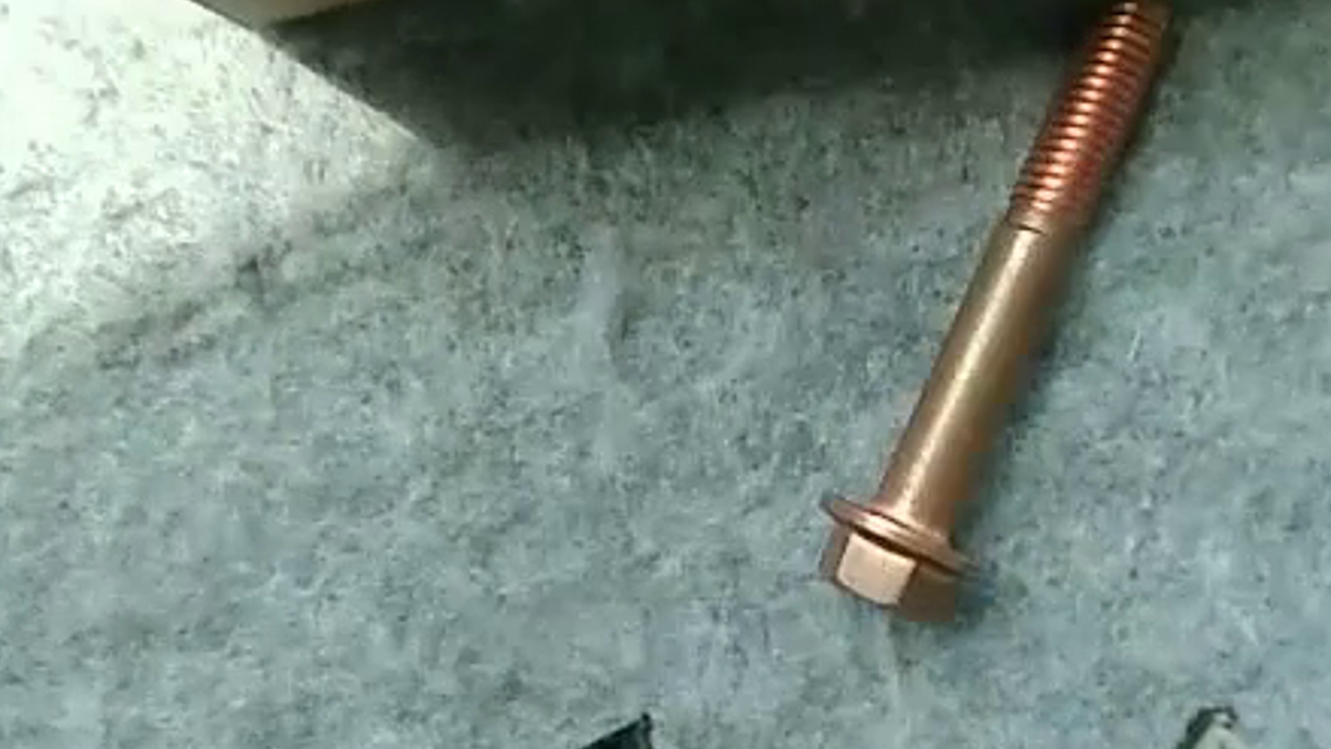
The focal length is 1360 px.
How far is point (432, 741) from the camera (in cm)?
17.4
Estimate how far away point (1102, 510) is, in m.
0.168
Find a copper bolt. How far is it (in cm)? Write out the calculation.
Location: (995, 322)
Opposite edges: (874, 601), (1104, 10)
Span in the image = √((1104 - 874)² + (601 - 10)²) = 634 px
Real span ≈ 7.3 cm
Depth = focal length · real span / span in the image = 1360 · 7.3 / 634 = 15.7 cm
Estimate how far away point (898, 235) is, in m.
0.164
